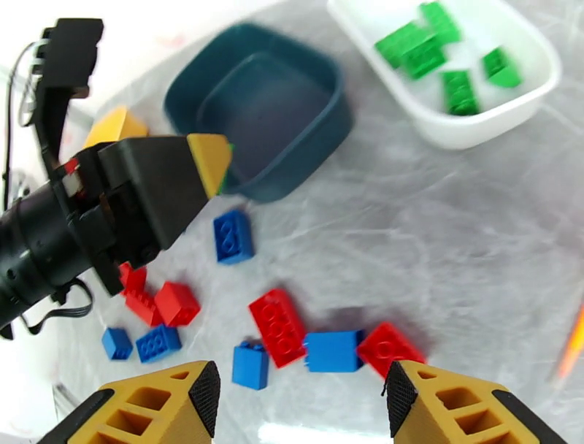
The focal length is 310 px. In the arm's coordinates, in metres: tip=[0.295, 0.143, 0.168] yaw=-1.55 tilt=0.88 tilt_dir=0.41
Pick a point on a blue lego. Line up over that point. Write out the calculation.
Blue lego: at (250, 359)
Going straight down, the gripper lands at: (384, 343)
Error right in the picture ≈ -0.121 m
Error up in the picture ≈ -0.016 m
Picture right, in the arm's axes = (cos(yaw), sin(yaw)) = (cos(-1.55), sin(-1.55)) = (0.021, -1.000)
Picture up, in the arm's axes = (-sin(yaw), cos(yaw)) = (1.000, 0.021)
Move = error right · picture right + error up · picture up = -0.121 · (0.021, -1.000) + (-0.016) · (1.000, 0.021) = (-0.019, 0.121) m
New position = tip + move = (0.295, 0.143) + (-0.019, 0.121) = (0.276, 0.264) m
Length of the move = √((-0.019)² + 0.121²) = 0.122 m
Lined up to begin with (within 0.02 m)? 0.122 ≥ 0.02, so no
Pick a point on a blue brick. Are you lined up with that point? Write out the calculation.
Blue brick: at (233, 245)
Going straight down, the gripper lands at: (384, 343)
Error right in the picture ≈ -0.137 m
Error up in the picture ≈ 0.092 m
Picture right, in the arm's axes = (cos(yaw), sin(yaw)) = (cos(-1.55), sin(-1.55)) = (0.021, -1.000)
Picture up, in the arm's axes = (-sin(yaw), cos(yaw)) = (1.000, 0.021)
Move = error right · picture right + error up · picture up = -0.137 · (0.021, -1.000) + 0.092 · (1.000, 0.021) = (0.089, 0.139) m
New position = tip + move = (0.295, 0.143) + (0.089, 0.139) = (0.384, 0.282) m
Length of the move = √(0.089² + 0.139²) = 0.165 m
Lined up (within 0.02 m)? 0.165 ≥ 0.02, so no
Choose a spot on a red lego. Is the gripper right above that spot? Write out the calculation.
Red lego: at (274, 315)
Going straight down, the gripper lands at: (384, 343)
Error right in the picture ≈ -0.091 m
Error up in the picture ≈ 0.026 m
Picture right, in the arm's axes = (cos(yaw), sin(yaw)) = (cos(-1.55), sin(-1.55)) = (0.021, -1.000)
Picture up, in the arm's axes = (-sin(yaw), cos(yaw)) = (1.000, 0.021)
Move = error right · picture right + error up · picture up = -0.091 · (0.021, -1.000) + 0.026 · (1.000, 0.021) = (0.024, 0.092) m
New position = tip + move = (0.295, 0.143) + (0.024, 0.092) = (0.319, 0.235) m
Length of the move = √(0.024² + 0.092²) = 0.095 m
Lined up (within 0.02 m)? 0.095 ≥ 0.02, so no
